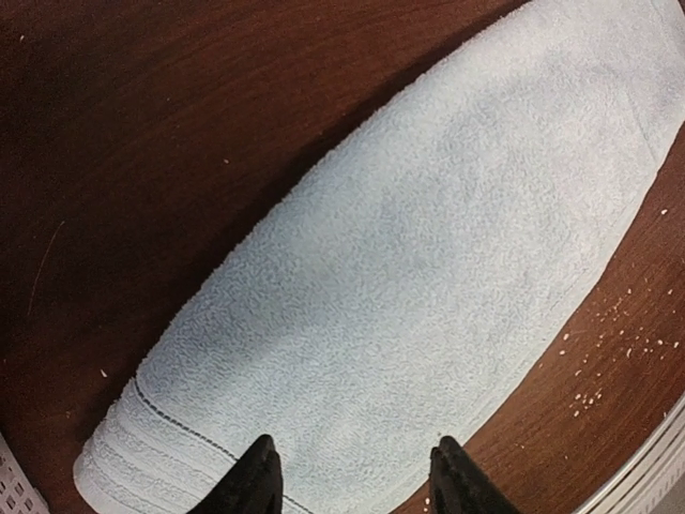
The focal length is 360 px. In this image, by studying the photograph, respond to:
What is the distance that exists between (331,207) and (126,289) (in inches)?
4.04

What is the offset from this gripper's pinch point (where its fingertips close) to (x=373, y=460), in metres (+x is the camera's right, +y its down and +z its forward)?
(0.010, 0.045, 0.071)

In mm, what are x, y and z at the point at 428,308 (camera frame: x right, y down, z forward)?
(36, 19, 166)

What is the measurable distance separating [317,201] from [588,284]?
166 millimetres

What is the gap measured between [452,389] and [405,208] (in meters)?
0.093

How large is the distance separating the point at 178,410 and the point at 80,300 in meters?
0.071

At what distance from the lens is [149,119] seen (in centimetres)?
14.0

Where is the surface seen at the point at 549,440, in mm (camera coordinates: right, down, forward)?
(130, 113, 194)

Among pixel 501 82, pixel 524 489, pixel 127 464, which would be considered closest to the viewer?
pixel 127 464

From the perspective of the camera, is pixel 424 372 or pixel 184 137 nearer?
pixel 184 137

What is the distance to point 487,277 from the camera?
6.72 inches

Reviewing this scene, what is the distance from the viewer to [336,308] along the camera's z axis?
0.520 ft

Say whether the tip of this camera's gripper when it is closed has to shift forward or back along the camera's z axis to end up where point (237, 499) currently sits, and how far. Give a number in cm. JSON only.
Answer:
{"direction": "back", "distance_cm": 3.2}

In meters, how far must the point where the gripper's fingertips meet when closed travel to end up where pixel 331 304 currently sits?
0.075

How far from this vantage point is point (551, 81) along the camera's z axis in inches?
6.77

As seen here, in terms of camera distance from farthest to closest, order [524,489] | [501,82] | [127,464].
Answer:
[524,489] > [501,82] > [127,464]

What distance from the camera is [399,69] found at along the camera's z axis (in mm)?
160

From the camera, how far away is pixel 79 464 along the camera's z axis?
140 millimetres

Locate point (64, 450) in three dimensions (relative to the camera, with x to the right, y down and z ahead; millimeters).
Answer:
(-161, 103, 140)

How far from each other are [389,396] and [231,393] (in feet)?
0.241

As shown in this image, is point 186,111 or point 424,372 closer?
point 186,111

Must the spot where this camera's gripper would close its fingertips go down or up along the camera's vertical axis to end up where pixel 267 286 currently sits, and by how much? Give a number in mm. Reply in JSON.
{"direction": "up", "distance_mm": 45}

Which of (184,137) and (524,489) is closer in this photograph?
(184,137)

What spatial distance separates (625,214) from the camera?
19.0cm

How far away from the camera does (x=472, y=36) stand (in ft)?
0.543

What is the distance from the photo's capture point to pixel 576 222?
0.180m

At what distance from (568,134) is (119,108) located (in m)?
0.243
